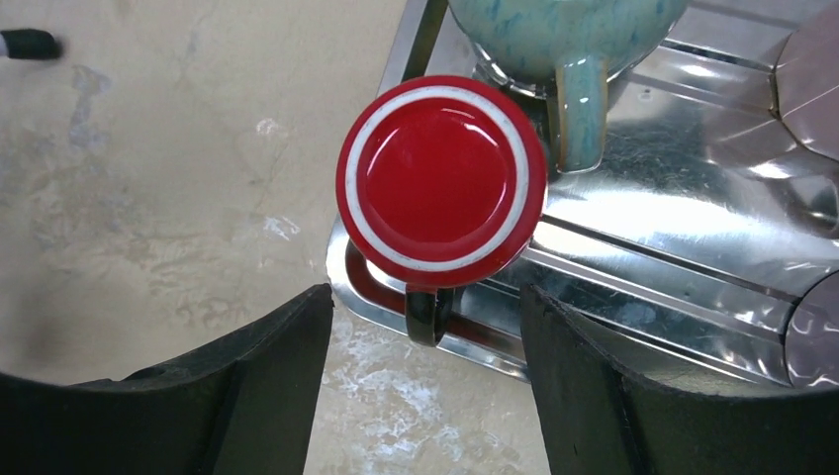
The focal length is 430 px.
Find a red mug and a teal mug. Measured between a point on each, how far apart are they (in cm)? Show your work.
Red mug: at (441, 180), depth ≈ 15.9 cm
Teal mug: at (563, 42), depth ≈ 16.2 cm
Offset across the image ≈ 7.1 cm
Depth offset = 16.2 - 15.9 = 0.3 cm
Distance = sqrt(offset across the image^2 + depth offset^2) = sqrt(7.1^2 + 0.3^2) = 7.1 cm
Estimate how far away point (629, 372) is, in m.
0.073
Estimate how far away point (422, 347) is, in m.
0.250
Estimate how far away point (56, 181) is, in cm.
29.7
